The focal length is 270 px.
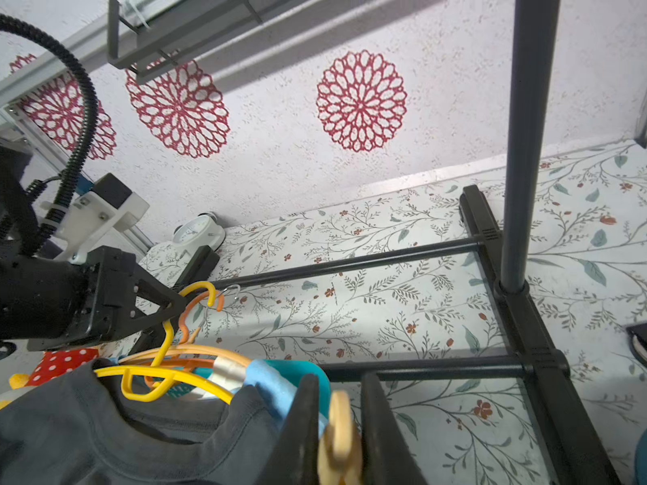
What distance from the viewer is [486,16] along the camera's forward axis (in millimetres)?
394

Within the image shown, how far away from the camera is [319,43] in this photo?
460 mm

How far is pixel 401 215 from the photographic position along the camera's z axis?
50.8 centimetres

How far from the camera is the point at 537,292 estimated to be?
30.9cm

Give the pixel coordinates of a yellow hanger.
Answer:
[157, 372]

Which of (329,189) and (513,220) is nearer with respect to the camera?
(513,220)

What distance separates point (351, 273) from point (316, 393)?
37.7cm

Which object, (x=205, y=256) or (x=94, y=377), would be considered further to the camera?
(x=205, y=256)

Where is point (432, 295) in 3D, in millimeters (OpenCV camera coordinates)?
(150, 67, 364)

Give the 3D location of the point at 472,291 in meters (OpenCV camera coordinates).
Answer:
(0.196, 0.060, 0.345)

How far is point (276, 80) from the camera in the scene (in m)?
0.512

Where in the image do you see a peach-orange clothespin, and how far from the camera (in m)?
(340,436), 0.067 m

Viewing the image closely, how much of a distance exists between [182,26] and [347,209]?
382 millimetres

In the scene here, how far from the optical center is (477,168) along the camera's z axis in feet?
1.694

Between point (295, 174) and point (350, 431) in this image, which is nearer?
point (350, 431)

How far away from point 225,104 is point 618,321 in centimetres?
67.2

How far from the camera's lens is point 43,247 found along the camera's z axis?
0.213 metres

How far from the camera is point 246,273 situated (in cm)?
57.0

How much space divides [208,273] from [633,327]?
66.0 centimetres
